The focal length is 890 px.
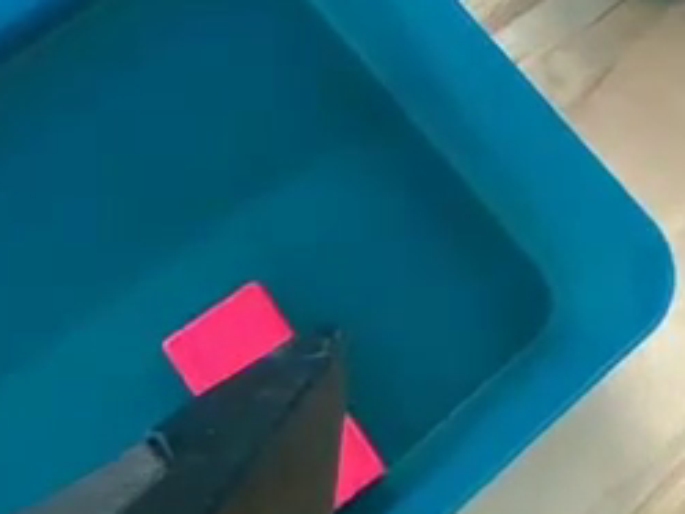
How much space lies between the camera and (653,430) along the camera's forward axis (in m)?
0.267

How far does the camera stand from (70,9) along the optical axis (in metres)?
0.278

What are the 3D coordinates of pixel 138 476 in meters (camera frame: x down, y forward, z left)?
(0.017, 0.071, 0.015)

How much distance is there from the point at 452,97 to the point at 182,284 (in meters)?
0.096

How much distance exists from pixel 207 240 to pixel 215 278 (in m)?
0.012

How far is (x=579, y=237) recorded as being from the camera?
24.4 cm

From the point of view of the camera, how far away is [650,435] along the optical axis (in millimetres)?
267

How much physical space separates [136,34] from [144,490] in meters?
0.234

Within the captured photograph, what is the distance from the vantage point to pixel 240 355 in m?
0.237

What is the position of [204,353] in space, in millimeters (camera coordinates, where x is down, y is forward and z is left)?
(25, 237, 34)

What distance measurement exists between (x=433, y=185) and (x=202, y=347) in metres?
0.088

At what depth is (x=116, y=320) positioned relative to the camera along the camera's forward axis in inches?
10.57

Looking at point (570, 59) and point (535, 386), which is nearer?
point (535, 386)

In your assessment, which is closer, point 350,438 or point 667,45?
point 350,438

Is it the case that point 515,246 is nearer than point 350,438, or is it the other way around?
point 350,438

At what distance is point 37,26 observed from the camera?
0.275 meters

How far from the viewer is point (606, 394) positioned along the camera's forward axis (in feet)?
0.880
